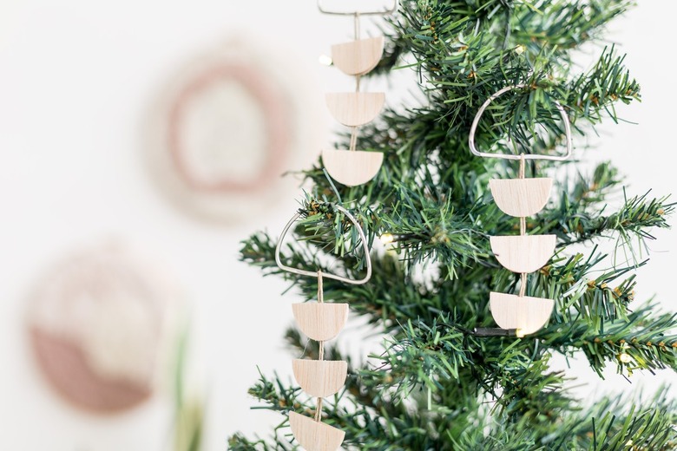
Which is closer: the silver wire hanger at (513, 155), the pink toned wall hanging at (101, 328)?

The silver wire hanger.

width check, the pink toned wall hanging at (101, 328) vs 30 centimetres: is it wider
Return a boolean.

False

Not the length, the width: how wide is the silver wire hanger at (513, 155) (centimeters)?

Roughly 5.6 centimetres.

How far back from the lens is the wooden ornament garland at (522, 245) (centimeters)?

Roughly 54.5 centimetres.

